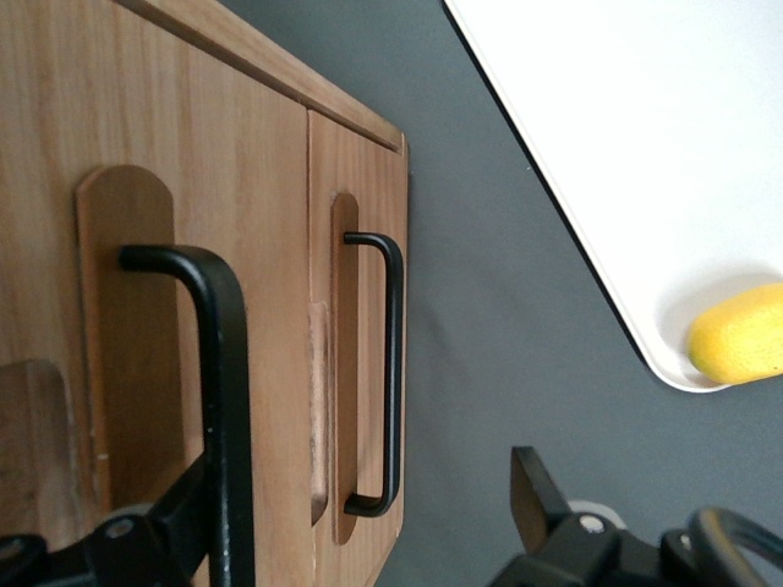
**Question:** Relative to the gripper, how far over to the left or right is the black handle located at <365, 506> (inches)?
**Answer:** Taken left-right from the claw, the black handle located at <365, 506> is located 0.4 inches to the left.

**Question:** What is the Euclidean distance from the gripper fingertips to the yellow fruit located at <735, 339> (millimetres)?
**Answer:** Straight-line range from the fingertips to the yellow fruit located at <735, 339>: 254 millimetres.

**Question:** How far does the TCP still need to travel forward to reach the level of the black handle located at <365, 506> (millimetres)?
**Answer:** Along where the gripper points, the separation between its tips and the black handle located at <365, 506> is 117 millimetres.

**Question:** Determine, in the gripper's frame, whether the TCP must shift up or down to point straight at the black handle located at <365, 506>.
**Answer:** To aim directly at the black handle located at <365, 506>, the end effector must shift, in its own frame, down.

